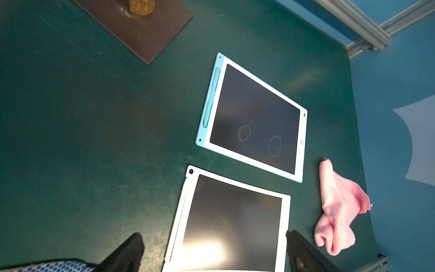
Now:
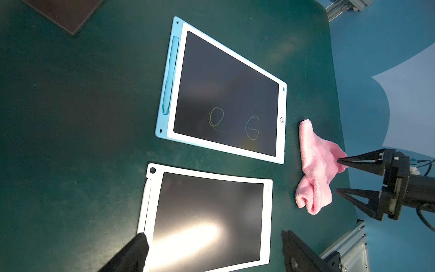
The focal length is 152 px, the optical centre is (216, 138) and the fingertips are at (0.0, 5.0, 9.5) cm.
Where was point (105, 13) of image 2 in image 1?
[170, 50]
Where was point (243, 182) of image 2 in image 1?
[264, 193]
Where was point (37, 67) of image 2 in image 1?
[123, 85]
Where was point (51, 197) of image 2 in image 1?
[118, 181]
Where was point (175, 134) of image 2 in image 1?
[211, 144]
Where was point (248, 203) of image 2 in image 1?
[267, 214]
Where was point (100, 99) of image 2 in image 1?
[160, 111]
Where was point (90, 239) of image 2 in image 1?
[139, 220]
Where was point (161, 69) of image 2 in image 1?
[205, 92]
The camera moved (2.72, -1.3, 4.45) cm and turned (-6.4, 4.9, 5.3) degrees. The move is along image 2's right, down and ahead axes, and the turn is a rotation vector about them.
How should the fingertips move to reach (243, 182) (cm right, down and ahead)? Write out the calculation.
Same point in image 1: (264, 193)
Lens distortion: small, but non-square pixels can throw off triangulation
Estimated depth ≈ 28.3 cm
Right of the camera ≈ 5.1 cm
Down from the camera ≈ 7.6 cm
Offset = (right, down, depth) - fingertips = (5.1, 7.6, 28.3) - (0.0, 5.0, 9.5) = (5.1, 2.6, 18.8) cm
Between the fingers? no
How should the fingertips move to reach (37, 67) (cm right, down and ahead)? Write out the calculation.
Same point in image 1: (123, 85)
Lens distortion: small
With the camera's turn undone = (123, 85) rotated by (6.4, -4.9, -5.3) degrees = (93, 72)
Disparity in x = 93 - 37 = 56 px
Pixels from centre = 93 - 216 = -123 px
Depth = (focal length * move right - pixels from centre * move ahead) / disparity = (152 * 2.72 - (-123) * 4.45) / 56 = (413.44 - (-547.35)) / 56 = 960.79 / 56 = 17.2 cm
Right of the camera ≈ -20.3 cm
Down from the camera ≈ -7.6 cm
Offset = (right, down, depth) - fingertips = (-20.3, -7.6, 17.2) - (0.0, 5.0, 9.5) = (-20.3, -12.6, 7.7) cm
Between the fingers? no
